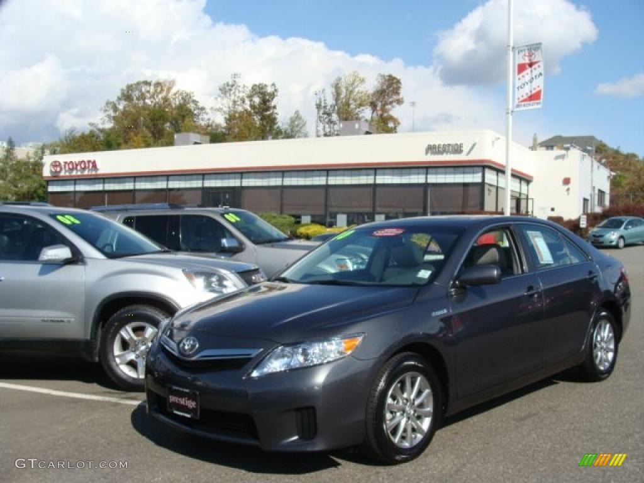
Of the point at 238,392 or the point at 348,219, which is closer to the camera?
the point at 238,392

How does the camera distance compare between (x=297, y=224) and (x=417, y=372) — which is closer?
(x=417, y=372)

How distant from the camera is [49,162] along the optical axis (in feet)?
154

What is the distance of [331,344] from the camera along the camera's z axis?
13.8ft

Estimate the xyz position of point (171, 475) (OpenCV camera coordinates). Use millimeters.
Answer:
(-933, 1448, 4309)

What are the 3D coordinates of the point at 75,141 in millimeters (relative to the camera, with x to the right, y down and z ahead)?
(-27043, -10948, 76375)

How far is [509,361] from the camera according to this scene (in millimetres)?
5273

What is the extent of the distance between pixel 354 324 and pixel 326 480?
95cm

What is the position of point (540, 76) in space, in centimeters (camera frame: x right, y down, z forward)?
(631, -476, 2006)

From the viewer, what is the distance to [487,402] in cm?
590

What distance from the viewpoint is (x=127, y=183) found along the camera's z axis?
43.5 metres

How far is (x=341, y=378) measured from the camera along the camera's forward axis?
13.5 ft

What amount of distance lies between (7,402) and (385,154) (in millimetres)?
29831

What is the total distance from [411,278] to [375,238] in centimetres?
77

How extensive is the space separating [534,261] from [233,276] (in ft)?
9.29

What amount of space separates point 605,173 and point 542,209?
13712 mm

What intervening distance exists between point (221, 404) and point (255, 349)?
38cm

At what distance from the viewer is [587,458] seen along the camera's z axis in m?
4.54

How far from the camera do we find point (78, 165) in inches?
1781

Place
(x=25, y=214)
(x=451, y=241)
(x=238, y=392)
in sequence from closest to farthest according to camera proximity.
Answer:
(x=238, y=392) < (x=451, y=241) < (x=25, y=214)

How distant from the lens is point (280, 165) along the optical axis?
37.8 meters

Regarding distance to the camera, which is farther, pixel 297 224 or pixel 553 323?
pixel 297 224

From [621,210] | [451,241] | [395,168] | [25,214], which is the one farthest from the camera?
[621,210]
